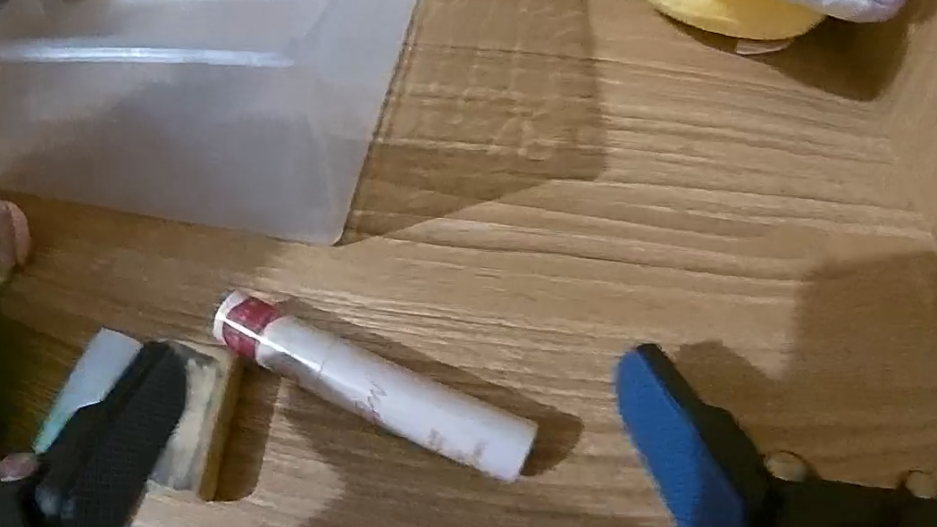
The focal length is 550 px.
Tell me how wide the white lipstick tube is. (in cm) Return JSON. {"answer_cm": 1.4}
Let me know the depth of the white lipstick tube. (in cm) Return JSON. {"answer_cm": 11.5}
